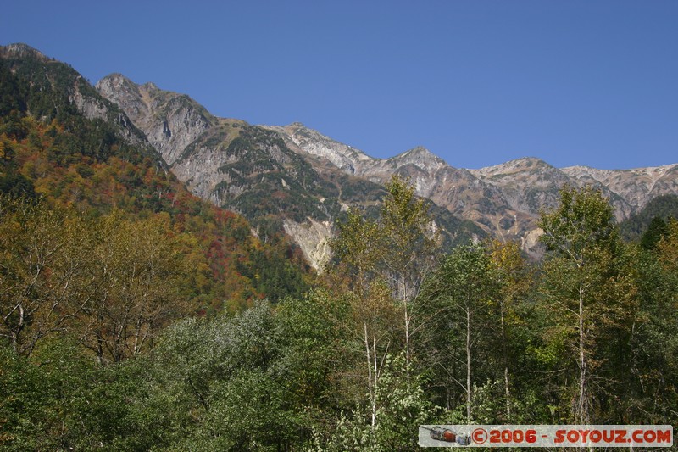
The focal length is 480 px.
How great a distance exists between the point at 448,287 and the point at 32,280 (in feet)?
96.7

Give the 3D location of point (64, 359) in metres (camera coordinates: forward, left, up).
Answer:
(24.81, 14.27, -6.97)

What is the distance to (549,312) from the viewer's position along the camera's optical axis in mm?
28750

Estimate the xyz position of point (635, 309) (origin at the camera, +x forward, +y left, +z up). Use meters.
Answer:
(28.28, -17.58, -4.98)

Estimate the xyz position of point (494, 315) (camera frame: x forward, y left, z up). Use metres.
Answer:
(31.69, -10.34, -5.92)

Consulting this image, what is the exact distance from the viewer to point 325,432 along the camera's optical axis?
73.0ft

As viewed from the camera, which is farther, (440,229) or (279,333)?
(279,333)

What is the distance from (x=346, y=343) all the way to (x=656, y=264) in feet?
77.6

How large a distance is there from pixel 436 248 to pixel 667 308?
60.0ft

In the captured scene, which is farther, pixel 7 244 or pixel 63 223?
pixel 63 223

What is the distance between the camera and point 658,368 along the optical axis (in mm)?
32469

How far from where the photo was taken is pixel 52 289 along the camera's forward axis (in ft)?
123

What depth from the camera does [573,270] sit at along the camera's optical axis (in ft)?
87.5

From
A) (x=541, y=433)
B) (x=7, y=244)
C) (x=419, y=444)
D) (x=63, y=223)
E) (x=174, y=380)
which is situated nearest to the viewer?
(x=419, y=444)

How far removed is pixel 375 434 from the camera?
18250 mm

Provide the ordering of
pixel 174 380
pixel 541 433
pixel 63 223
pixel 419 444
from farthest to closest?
pixel 63 223 → pixel 174 380 → pixel 541 433 → pixel 419 444

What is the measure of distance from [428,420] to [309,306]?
16.4 m

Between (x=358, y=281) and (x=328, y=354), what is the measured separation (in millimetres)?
8021

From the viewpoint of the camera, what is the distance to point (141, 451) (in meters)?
23.6

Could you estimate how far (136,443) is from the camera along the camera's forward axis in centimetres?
2331

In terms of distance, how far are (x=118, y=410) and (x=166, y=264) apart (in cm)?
2730

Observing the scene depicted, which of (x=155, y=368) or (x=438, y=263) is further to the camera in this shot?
(x=155, y=368)

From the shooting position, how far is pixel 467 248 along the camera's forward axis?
29891 mm
